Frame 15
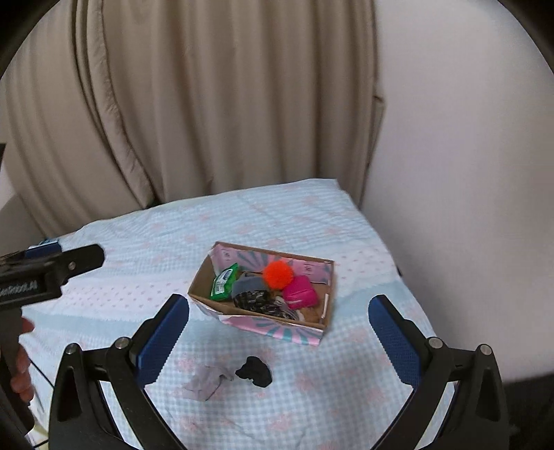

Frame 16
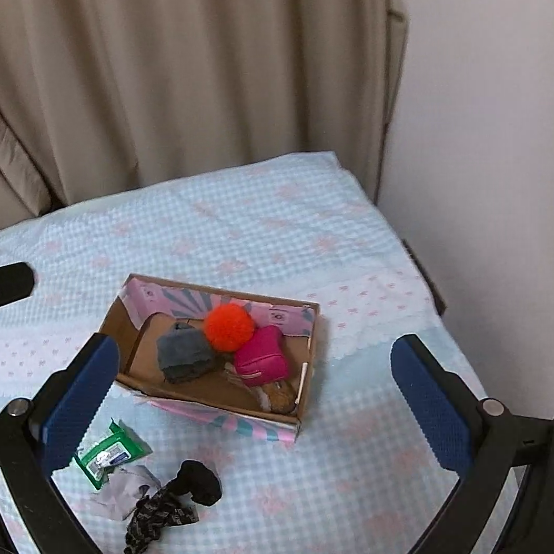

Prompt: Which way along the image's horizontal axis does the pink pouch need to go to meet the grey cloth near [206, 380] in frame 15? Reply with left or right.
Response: Left.

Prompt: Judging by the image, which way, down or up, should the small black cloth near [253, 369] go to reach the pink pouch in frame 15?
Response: Up.

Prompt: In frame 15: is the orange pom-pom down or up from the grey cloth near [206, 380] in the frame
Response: Up.

